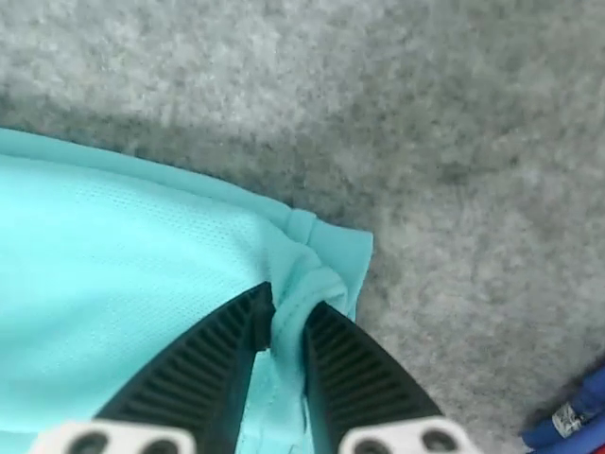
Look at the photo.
Prompt: 20cm: is the spot at pixel <488, 196> farther than that from the camera?
[a] No
[b] Yes
Response: [a] No

Prompt: Say how far the spot at pixel <573, 297> is from the spot at pixel <432, 228>.
[a] 3.6cm
[b] 6.2cm
[c] 2.1cm
[d] 10.7cm
Response: [b] 6.2cm

Prompt: distance camera the spot at pixel <432, 228>
[a] 9.0cm
[b] 14.6cm
Response: [b] 14.6cm

